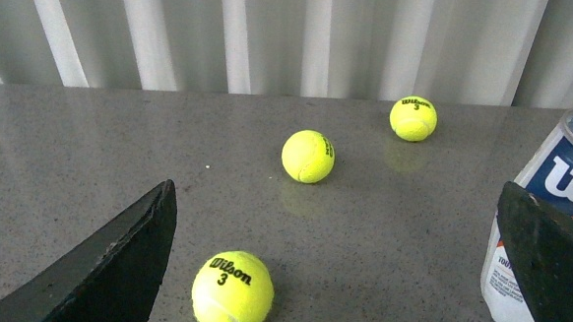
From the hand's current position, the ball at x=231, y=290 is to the left.
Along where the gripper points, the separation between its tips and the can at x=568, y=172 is 12.6 cm.
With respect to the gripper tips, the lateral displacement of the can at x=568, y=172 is 17.0 cm right.
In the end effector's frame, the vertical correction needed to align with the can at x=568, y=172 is 9.2 cm down.
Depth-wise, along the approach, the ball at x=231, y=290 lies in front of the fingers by 11.8 cm.
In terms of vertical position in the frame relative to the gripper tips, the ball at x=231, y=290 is further down.
